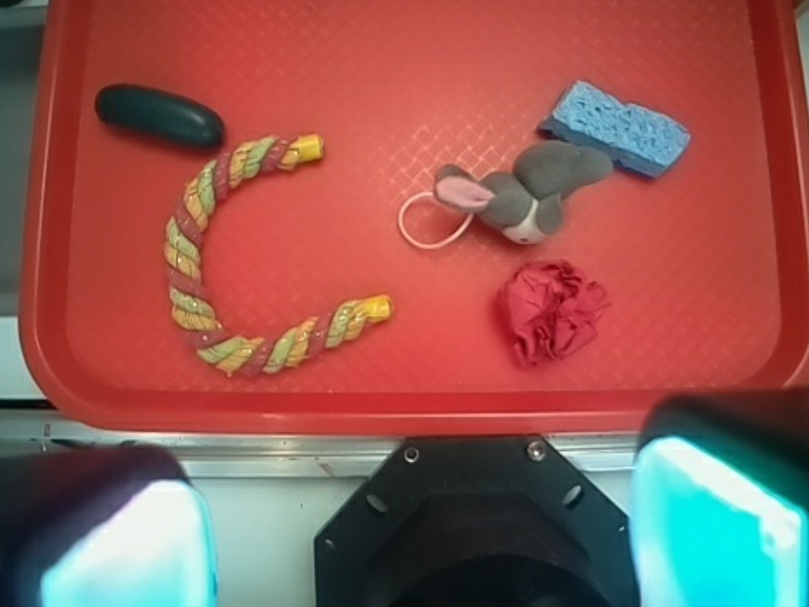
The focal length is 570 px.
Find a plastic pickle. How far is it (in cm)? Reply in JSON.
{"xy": [159, 116], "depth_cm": 28.5}
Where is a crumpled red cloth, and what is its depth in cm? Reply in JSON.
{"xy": [552, 312], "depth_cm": 25.7}
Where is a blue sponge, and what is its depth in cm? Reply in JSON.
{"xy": [619, 127], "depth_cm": 27.9}
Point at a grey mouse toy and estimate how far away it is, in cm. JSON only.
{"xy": [510, 192], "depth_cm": 25.6}
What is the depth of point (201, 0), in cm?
30.7
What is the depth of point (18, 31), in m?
0.32
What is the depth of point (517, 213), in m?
0.26
